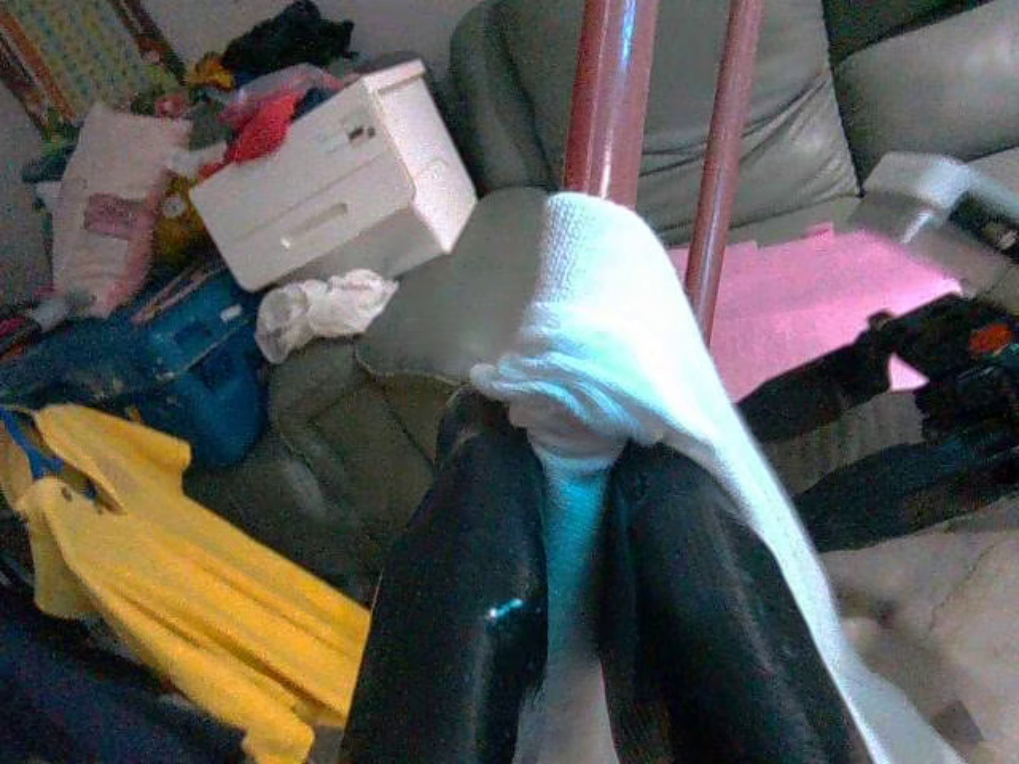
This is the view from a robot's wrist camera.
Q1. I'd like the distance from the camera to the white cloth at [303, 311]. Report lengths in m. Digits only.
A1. 1.019

